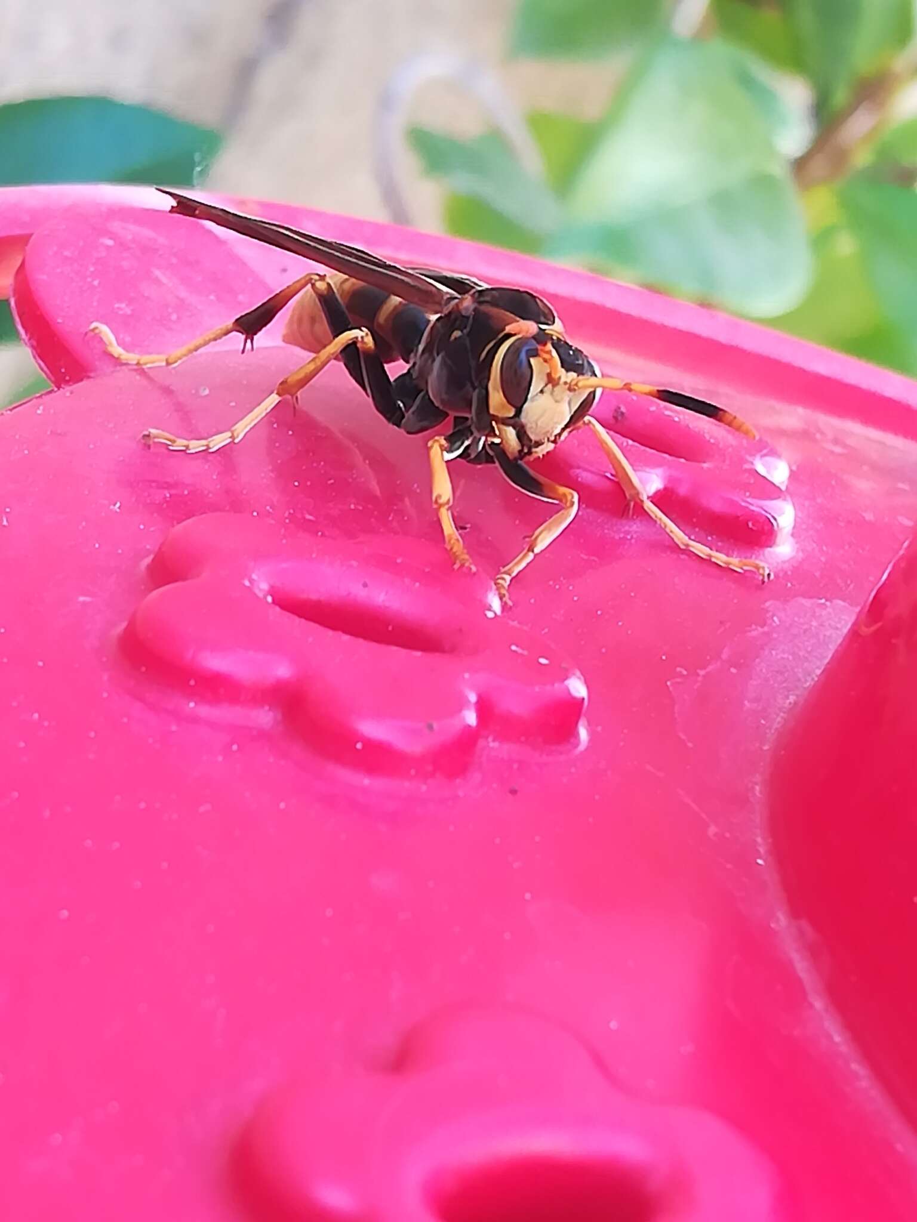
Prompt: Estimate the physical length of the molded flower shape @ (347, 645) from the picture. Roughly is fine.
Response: 2 cm end to end.

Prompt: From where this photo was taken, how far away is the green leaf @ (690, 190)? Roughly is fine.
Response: Its depth is about 21 cm.

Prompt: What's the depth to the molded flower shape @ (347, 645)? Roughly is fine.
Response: Looks like 10 cm.

